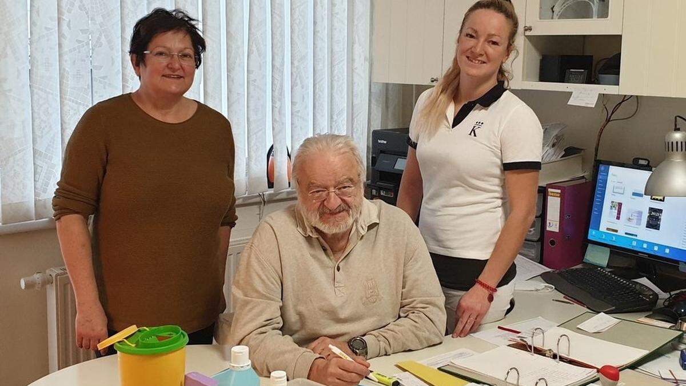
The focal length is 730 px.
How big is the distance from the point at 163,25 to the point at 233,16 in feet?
2.66

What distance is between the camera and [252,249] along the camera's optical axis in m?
1.79

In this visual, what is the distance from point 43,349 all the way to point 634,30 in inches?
88.9

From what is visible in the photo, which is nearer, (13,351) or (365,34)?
(13,351)

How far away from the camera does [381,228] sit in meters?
1.90

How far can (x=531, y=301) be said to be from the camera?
233 cm

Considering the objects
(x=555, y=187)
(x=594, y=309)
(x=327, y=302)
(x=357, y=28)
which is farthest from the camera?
(x=357, y=28)

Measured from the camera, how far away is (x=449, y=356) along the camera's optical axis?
1.78 m

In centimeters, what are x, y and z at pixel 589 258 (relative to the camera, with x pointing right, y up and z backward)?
(91, -24, -268)

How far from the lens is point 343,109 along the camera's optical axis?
3.23 metres

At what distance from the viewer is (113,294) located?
200 centimetres

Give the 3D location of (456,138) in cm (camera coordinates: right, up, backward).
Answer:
(32, 15, -203)

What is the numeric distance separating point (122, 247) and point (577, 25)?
5.33 feet

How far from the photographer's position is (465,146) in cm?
201

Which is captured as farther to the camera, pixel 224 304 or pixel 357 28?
pixel 357 28

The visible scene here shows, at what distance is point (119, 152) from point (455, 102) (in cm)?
96

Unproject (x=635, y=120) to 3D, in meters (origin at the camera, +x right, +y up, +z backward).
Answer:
(1.10, 0.27, -2.72)

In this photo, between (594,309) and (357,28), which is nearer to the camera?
(594,309)

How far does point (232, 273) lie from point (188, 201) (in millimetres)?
969

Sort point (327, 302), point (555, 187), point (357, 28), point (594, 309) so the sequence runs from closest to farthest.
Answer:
point (327, 302), point (594, 309), point (555, 187), point (357, 28)

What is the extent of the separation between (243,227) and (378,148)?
69cm

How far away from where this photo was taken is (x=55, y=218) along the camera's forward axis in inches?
77.6

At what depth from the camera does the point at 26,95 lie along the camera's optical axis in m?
2.34
